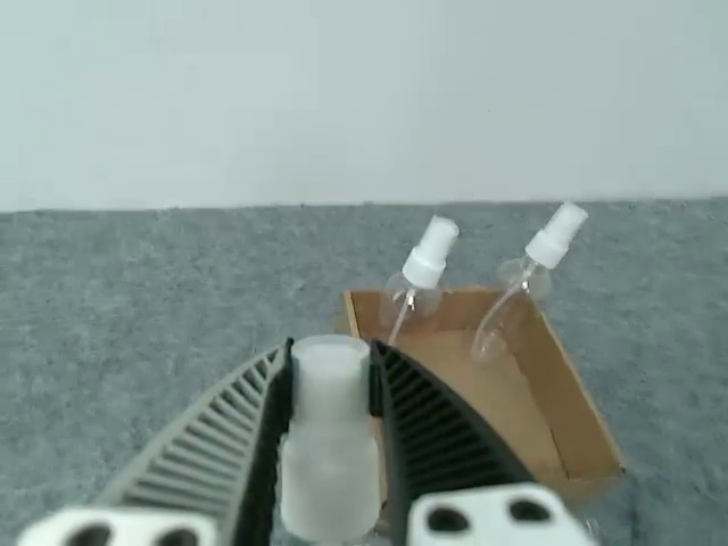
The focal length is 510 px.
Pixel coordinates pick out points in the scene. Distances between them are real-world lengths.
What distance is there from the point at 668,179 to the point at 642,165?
52 mm

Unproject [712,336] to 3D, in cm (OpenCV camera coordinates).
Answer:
(30.4, 5.0, 44.9)

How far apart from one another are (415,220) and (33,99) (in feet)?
1.11

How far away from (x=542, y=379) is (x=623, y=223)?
0.28 m

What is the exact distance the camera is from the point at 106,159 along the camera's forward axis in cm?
43.8

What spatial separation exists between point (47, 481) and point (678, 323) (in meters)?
0.49

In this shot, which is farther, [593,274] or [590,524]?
[593,274]

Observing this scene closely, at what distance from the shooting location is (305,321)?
0.39 m

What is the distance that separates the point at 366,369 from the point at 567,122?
491 millimetres

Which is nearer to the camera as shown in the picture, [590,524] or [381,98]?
[590,524]

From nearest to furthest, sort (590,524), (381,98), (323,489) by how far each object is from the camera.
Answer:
(323,489)
(590,524)
(381,98)

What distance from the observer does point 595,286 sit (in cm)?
48.8

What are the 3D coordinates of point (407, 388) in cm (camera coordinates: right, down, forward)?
(0.9, 2.3, 10.9)

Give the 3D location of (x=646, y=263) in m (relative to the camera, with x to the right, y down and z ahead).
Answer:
(0.287, -0.016, 0.523)

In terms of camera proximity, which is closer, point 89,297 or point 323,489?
point 323,489

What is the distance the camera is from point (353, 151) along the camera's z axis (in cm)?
49.3

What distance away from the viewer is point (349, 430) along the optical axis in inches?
5.00

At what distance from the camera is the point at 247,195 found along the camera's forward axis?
494mm

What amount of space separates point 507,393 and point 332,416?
28.7cm

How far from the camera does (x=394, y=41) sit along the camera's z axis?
16.91 inches

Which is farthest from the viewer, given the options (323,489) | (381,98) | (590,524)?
(381,98)

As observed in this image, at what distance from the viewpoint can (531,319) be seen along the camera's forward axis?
0.39 meters

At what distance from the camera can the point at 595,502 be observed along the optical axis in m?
0.33
